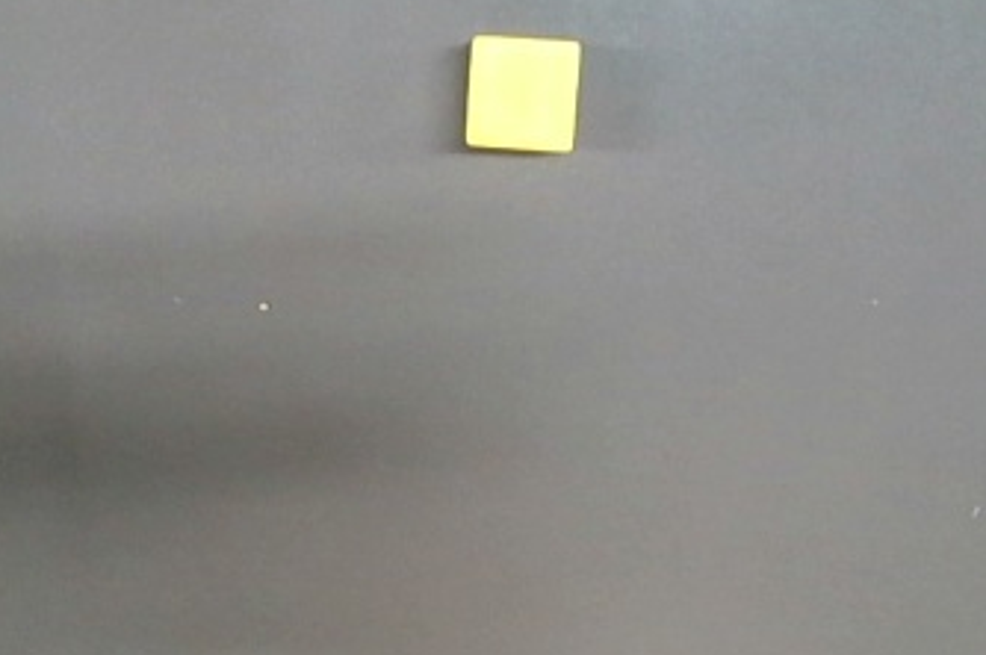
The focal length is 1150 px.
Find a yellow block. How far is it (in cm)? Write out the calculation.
Pixel: (523, 78)
Edges: (467, 91), (577, 97)
Apparent size = sqrt((577 - 467)^2 + (97 - 91)^2) = 110 px
Real size ≈ 5.1 cm
Distance from the camera = focal length * real size / apparent size = 1150 * 5.1 / 110 = 53.3 cm
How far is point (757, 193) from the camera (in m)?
0.570
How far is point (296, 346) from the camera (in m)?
0.596
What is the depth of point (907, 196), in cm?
56.7
